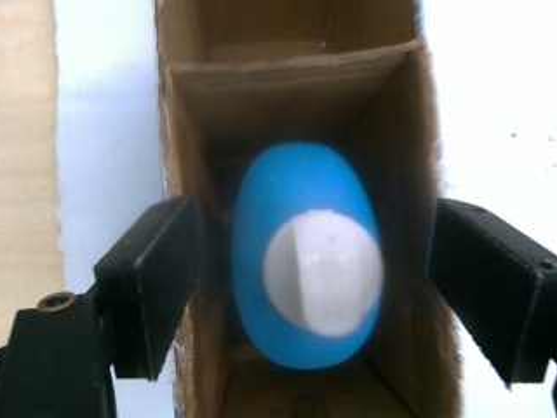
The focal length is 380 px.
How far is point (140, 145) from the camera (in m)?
0.296
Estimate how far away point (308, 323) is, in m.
0.095
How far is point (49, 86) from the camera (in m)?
0.306
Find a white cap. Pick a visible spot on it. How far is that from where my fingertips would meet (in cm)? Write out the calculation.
Where the fingertips would meet: pixel (311, 230), depth ≈ 11.2 cm
White cap: pixel (324, 270), depth ≈ 9.5 cm
Ahead = object depth - fingertip depth = 9.5 - 11.2 = -1.7 cm
Right of the fingertips ≈ 0.2 cm
Down from the fingertips ≈ 0.9 cm
Distance = √(ahead² + right² + down²) = √((-1.7)² + 0.2² + 0.9²) = 1.9 cm
